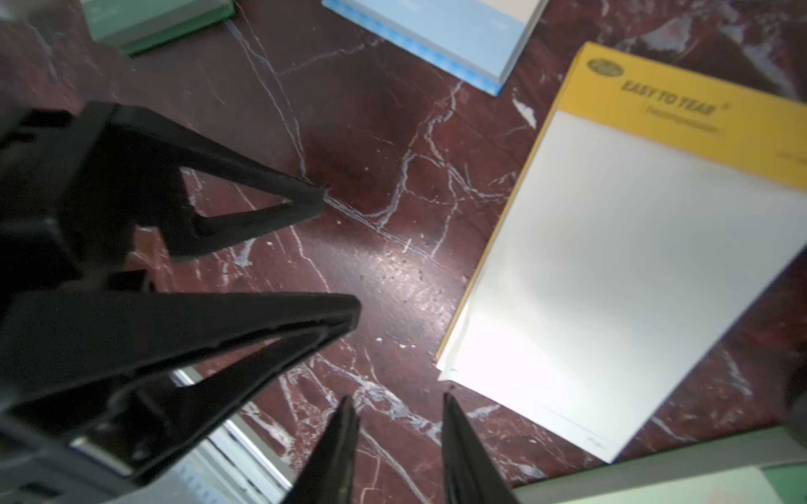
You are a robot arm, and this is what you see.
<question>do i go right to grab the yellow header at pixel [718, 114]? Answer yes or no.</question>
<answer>yes</answer>
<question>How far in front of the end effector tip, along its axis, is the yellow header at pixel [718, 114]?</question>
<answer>3.9 centimeters</answer>
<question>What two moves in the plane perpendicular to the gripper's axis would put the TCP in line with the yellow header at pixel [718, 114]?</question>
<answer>10.4 centimeters to the right; 8.3 centimeters up</answer>
